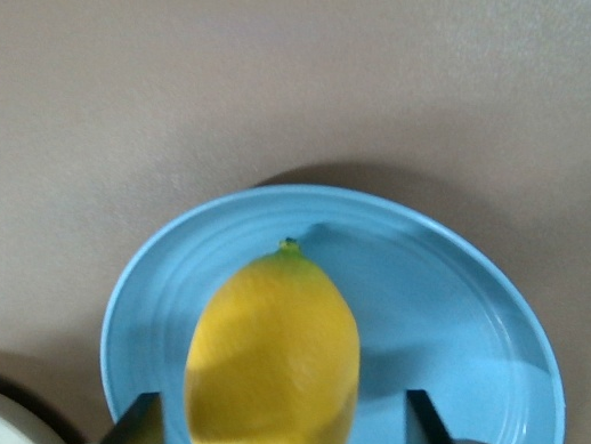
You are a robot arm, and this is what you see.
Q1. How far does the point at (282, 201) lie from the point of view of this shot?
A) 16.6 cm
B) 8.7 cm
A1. A) 16.6 cm

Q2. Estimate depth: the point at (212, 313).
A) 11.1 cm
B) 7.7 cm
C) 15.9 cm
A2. C) 15.9 cm

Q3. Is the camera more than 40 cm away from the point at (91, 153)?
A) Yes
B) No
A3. B) No

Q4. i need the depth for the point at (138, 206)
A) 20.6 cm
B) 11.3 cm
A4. A) 20.6 cm

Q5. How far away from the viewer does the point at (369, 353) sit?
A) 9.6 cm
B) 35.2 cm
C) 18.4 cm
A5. C) 18.4 cm

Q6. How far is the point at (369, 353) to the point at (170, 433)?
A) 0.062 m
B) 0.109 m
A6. B) 0.109 m

